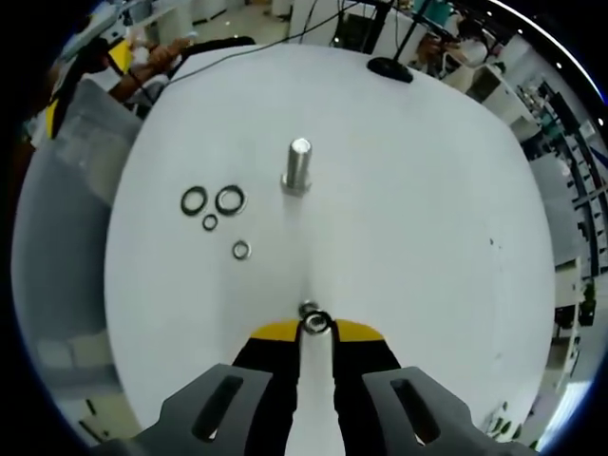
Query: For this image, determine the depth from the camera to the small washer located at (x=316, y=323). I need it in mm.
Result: 117 mm
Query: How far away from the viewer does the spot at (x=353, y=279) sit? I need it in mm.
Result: 193 mm
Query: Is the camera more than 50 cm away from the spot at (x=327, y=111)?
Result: no
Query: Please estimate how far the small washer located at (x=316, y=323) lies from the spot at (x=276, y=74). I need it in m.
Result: 0.363 m
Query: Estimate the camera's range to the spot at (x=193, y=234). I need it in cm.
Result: 18.3 cm
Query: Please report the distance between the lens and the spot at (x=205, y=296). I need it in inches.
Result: 6.7 in
